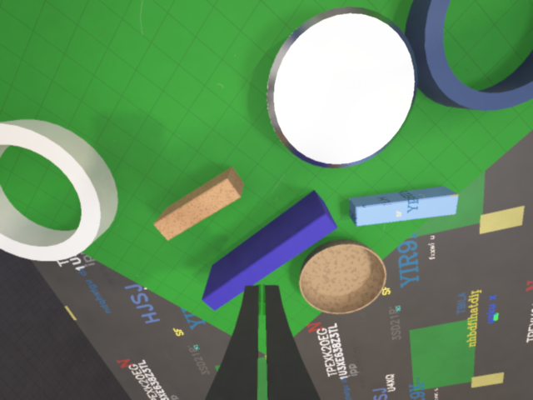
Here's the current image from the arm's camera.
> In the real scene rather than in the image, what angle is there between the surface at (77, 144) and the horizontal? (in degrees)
90
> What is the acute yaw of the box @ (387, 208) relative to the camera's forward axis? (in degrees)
82
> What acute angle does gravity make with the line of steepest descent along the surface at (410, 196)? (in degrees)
1
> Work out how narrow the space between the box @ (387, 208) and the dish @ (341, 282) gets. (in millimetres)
16
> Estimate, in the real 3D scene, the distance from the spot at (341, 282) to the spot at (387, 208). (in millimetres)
84
